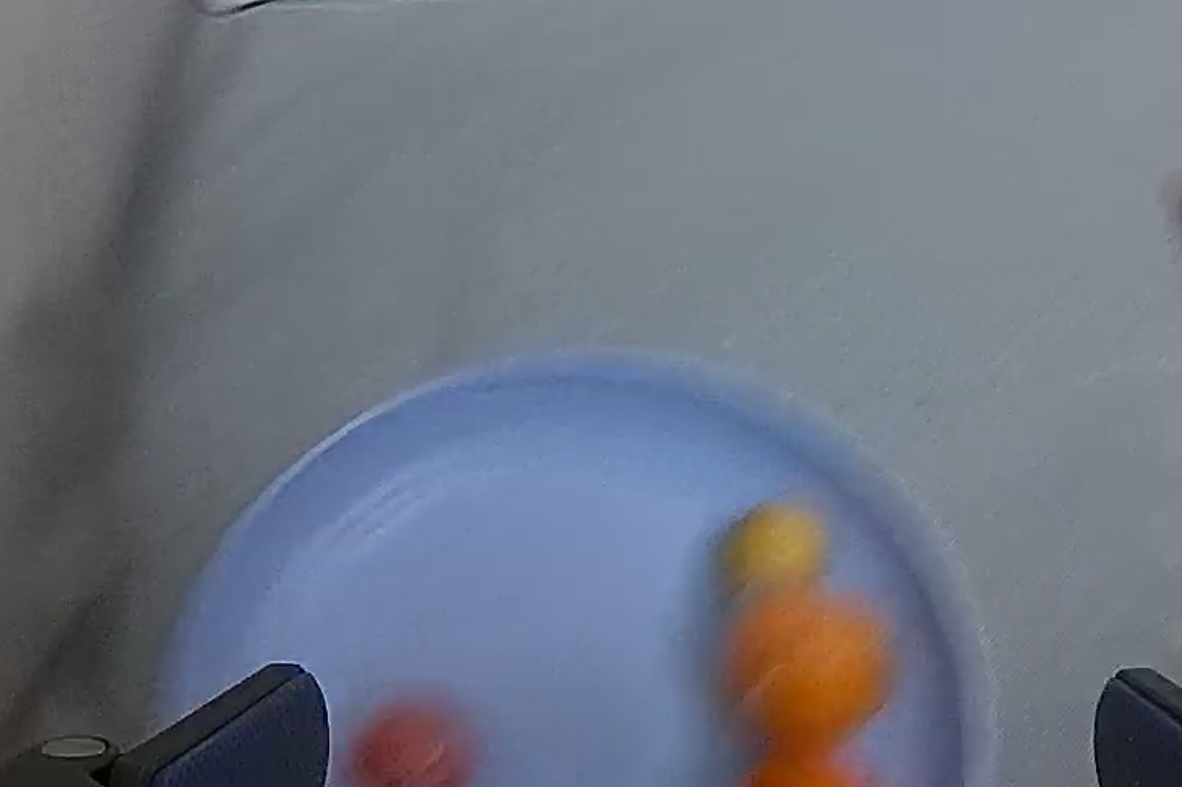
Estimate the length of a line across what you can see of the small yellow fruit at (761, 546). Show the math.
Real size: about 2.8 cm
Edges: (719, 554), (825, 536)
Size in the image = sqrt((825 - 719)^2 + (554 - 536)^2) = 108 px
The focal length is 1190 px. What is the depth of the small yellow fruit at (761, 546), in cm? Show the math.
Depth = focal length * real size / size in the image = 1190 * 2.8 / 108 = 30.9 cm
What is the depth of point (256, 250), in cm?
38.1
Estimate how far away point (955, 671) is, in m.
0.28
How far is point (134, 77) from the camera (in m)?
0.33
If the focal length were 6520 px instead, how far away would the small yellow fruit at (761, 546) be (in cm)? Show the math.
Depth = focal length * real size / size in the image = 6520 * 2.8 / 108 = 169.0 cm
